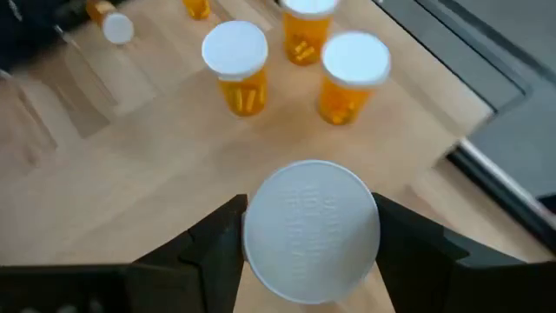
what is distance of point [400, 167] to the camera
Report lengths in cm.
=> 23.5 centimetres
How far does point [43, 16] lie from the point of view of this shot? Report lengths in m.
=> 0.433 metres
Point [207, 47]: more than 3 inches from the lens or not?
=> Yes
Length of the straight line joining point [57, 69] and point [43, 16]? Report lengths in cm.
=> 8.5 centimetres
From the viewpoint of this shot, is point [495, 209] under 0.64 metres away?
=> Yes
